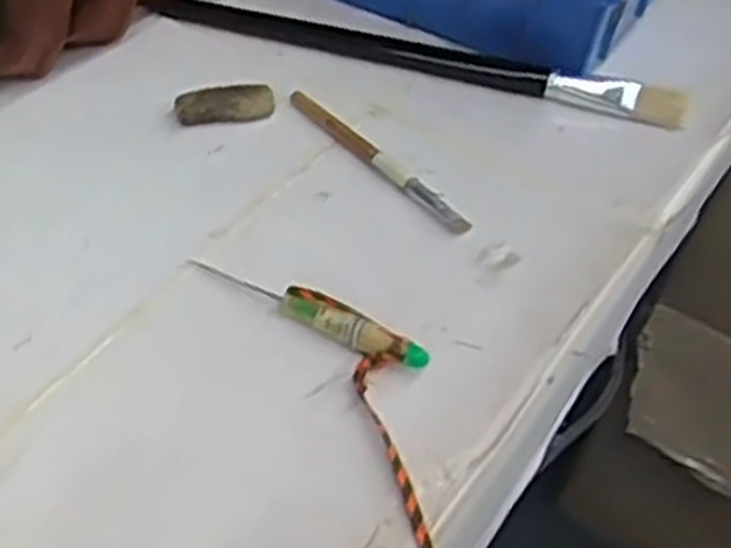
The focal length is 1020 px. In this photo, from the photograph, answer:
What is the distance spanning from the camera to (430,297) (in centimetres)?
46.3

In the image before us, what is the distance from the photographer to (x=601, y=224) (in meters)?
0.52

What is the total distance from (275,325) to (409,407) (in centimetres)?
7.1

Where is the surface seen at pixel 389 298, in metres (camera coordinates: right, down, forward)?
(0.010, 0.011, 0.459)

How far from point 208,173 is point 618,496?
2.765 ft

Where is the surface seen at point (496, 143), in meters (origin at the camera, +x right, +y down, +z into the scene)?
(0.069, -0.070, 0.565)

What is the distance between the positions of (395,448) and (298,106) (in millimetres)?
231

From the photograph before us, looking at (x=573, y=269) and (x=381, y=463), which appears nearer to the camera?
(x=381, y=463)

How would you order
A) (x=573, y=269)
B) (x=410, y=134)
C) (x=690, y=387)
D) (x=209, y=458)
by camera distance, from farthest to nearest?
(x=690, y=387), (x=410, y=134), (x=573, y=269), (x=209, y=458)

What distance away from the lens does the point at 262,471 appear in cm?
39.2

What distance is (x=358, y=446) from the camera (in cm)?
40.1

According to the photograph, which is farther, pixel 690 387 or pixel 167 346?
pixel 690 387

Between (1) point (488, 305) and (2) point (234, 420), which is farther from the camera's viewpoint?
(1) point (488, 305)

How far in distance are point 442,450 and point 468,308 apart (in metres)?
0.08

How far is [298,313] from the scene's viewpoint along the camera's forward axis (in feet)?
1.46

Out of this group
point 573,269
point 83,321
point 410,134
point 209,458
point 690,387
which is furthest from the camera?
point 690,387

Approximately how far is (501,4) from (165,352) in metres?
0.30

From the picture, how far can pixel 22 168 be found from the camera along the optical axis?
0.51 meters

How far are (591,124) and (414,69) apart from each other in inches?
4.03

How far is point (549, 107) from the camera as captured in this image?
58.8cm

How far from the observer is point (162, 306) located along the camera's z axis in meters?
0.44

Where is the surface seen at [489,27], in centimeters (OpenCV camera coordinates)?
(7.1, -14.4, 61.2)

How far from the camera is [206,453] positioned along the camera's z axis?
1.297 feet
